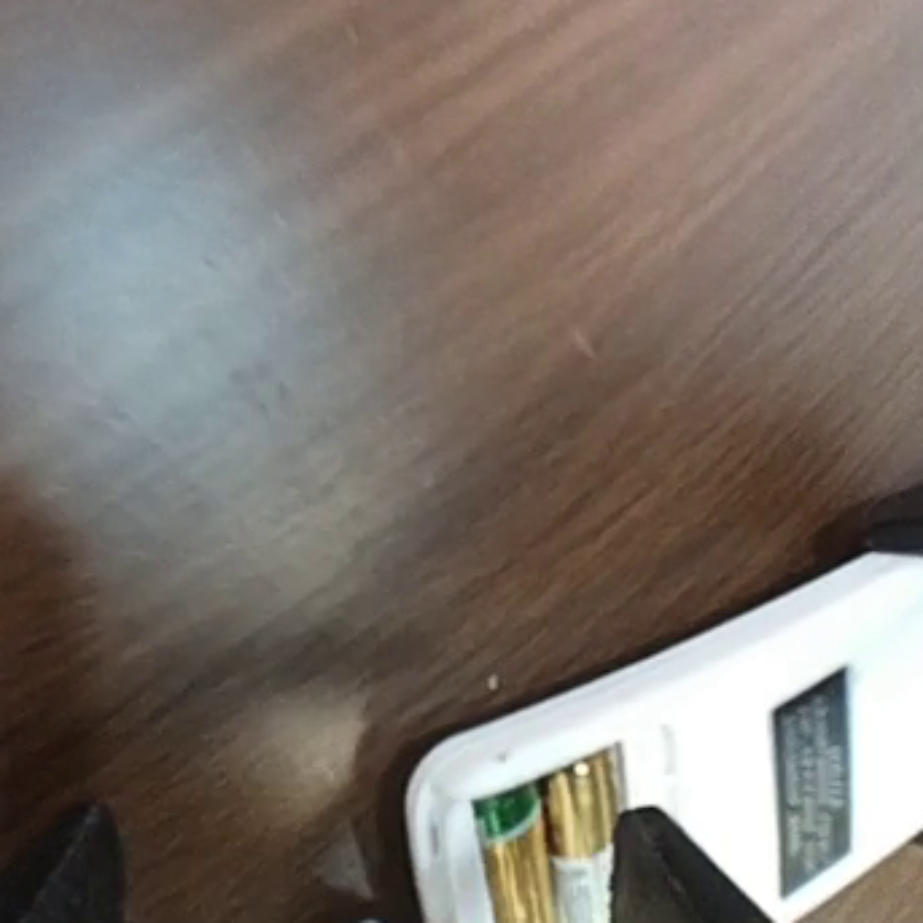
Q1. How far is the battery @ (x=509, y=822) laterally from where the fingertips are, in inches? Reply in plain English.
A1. Laterally, the battery @ (x=509, y=822) lies away from the gripper tips by 0.7 in right.

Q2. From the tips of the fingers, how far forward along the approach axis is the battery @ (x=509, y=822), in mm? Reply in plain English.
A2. Looking down the gripper's axis, the fingertips are behind the battery @ (x=509, y=822) by 12 mm.

